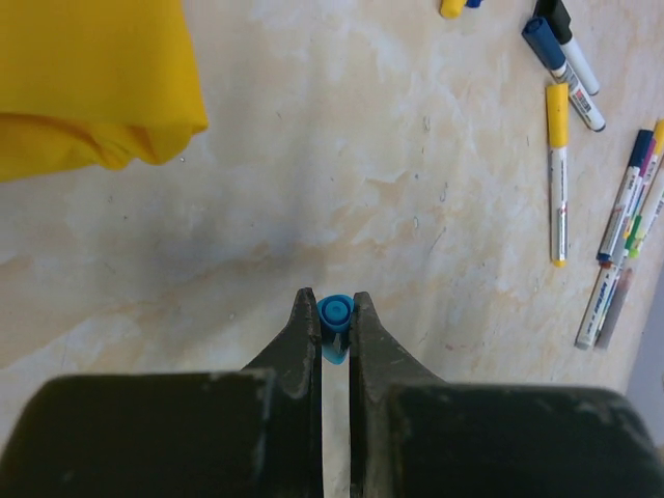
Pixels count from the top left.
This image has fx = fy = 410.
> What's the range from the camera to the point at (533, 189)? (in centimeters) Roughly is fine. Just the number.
28
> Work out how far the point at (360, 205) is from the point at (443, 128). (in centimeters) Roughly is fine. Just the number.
7
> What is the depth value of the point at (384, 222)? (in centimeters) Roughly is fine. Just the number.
19
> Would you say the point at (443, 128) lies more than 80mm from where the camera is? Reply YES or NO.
YES
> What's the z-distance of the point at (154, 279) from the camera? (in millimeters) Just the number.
125
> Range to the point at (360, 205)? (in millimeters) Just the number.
175
